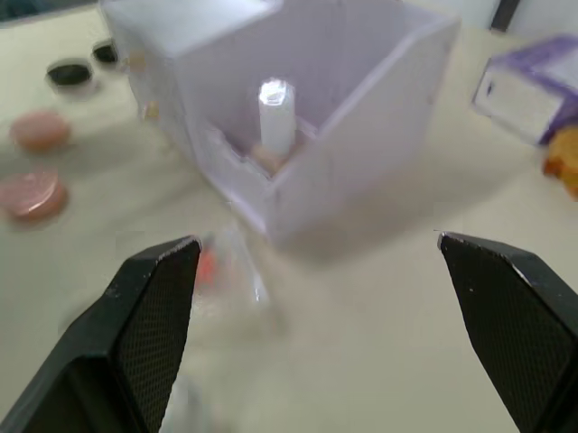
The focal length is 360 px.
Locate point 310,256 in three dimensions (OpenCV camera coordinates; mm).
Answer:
(16, 36, 306)

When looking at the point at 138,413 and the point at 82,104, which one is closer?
the point at 138,413

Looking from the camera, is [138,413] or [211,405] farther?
[211,405]

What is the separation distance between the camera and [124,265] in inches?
2.85

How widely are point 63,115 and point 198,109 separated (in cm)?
23.7

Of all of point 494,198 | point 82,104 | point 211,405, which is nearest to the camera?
point 211,405

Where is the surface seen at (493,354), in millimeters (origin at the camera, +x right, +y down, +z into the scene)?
(44, 30, 77)

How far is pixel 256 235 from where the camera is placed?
12.58 inches

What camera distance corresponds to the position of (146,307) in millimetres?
65

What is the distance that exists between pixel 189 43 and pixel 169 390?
0.942 ft

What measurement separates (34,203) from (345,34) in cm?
34.8

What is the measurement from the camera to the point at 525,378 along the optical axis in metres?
0.07

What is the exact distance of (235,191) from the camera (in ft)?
1.06

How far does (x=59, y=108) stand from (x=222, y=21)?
0.909ft

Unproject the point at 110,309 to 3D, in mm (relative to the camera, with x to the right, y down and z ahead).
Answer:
(-32, 17, 61)

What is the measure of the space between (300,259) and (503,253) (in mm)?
234

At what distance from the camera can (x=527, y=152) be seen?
1.295 ft

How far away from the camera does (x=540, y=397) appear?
0.06 m

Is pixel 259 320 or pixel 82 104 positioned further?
pixel 82 104

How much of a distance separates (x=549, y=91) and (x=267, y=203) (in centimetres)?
32.3

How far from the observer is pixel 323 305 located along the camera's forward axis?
0.28 metres

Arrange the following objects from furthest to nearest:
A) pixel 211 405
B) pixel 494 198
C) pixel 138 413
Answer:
1. pixel 494 198
2. pixel 211 405
3. pixel 138 413

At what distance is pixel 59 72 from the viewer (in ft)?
1.52
